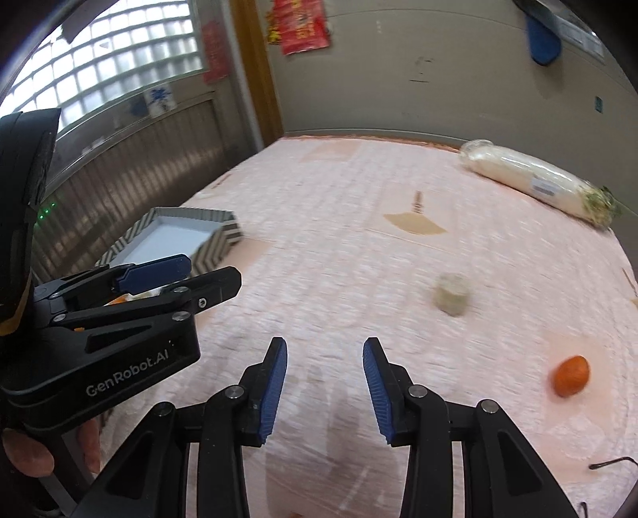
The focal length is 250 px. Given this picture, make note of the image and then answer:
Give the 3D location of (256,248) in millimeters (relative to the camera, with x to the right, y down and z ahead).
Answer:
(-74, -40, 274)

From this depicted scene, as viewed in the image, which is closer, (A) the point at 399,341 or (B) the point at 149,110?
(A) the point at 399,341

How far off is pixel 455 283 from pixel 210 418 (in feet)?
0.620

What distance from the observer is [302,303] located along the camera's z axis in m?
0.211

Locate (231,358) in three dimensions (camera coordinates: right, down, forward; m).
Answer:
(-0.072, 0.061, 0.182)

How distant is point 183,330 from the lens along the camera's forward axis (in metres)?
0.072

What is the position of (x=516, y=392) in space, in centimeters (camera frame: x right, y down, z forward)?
(14.3, 8.0, 12.2)

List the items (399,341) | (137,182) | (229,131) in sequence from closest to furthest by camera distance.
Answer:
(399,341), (137,182), (229,131)

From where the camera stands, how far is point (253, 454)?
0.424 ft

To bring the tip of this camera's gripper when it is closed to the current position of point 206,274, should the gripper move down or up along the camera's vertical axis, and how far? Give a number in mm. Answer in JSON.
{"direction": "up", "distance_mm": 41}

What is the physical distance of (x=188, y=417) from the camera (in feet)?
0.212

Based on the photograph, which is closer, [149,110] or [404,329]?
[404,329]

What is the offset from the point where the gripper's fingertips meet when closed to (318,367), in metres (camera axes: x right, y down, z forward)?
(-0.002, 0.024, 0.040)

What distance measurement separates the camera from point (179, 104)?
1.379 feet

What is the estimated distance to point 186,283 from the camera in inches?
4.23

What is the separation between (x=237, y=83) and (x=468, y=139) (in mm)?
700

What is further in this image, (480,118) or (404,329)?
(480,118)

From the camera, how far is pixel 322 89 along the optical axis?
1.908 feet

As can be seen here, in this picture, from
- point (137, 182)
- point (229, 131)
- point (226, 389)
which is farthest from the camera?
point (229, 131)

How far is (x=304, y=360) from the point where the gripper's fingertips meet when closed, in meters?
0.052

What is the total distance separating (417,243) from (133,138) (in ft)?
2.007

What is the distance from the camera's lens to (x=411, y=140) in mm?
485

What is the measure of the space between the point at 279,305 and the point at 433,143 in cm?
52.0

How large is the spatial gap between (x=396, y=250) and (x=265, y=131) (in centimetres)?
69.8

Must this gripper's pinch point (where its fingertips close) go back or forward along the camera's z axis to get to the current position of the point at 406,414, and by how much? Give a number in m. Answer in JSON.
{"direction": "back", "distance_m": 0.061}

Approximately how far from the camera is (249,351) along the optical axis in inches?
7.31

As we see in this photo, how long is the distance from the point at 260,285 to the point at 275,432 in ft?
0.451
